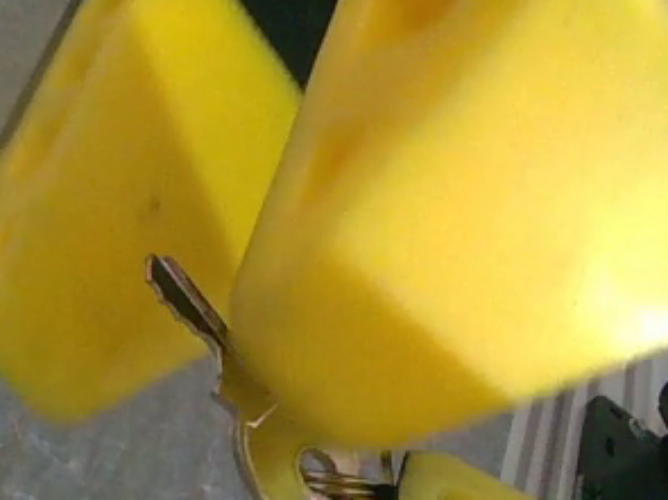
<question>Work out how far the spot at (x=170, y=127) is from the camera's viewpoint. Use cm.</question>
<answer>10.9 cm</answer>
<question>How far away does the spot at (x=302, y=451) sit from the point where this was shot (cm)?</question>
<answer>7.9 cm</answer>
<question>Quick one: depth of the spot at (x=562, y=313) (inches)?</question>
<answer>2.4 in</answer>
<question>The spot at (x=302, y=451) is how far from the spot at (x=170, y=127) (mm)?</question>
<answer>47 mm</answer>
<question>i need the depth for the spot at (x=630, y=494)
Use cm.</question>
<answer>48.8 cm</answer>
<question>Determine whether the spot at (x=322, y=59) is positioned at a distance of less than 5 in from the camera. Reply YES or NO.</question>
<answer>YES</answer>
